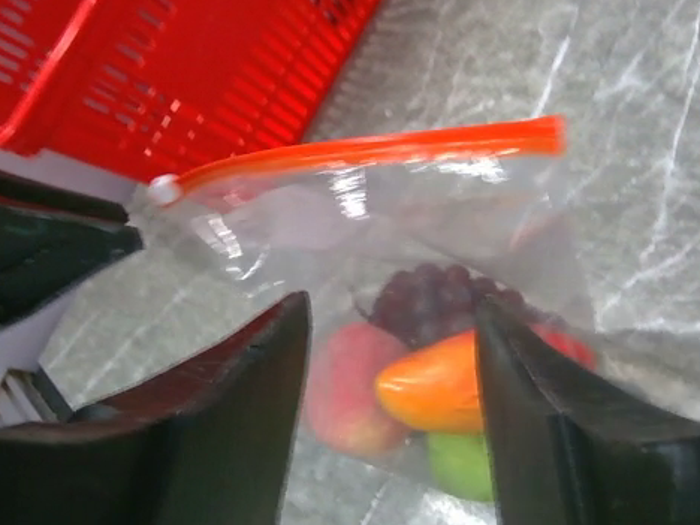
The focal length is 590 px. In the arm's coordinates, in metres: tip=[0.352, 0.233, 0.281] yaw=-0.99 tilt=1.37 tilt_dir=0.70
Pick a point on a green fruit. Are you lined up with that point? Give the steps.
Green fruit: at (456, 455)
Spot straight below the gripper: (630, 434)
Offset right in the image ≈ -0.077 m
Offset up in the image ≈ -0.015 m
Image right, in the arm's axes = (cos(yaw), sin(yaw)) = (cos(-0.99), sin(-0.99)) = (0.549, -0.836)
Image up, in the arm's axes = (-sin(yaw), cos(yaw)) = (0.836, 0.549)
Move = offset right × image right + offset up × image up = -0.077 × (0.549, -0.836) + (-0.015) × (0.836, 0.549) = (-0.055, 0.056) m
Target = tip + move = (0.352, 0.233) + (-0.055, 0.056) = (0.297, 0.289) m
Length of the move = √((-0.055)² + 0.056²) = 0.078 m
Lined up (within 0.02 m)? 0.078 ≥ 0.02, so no
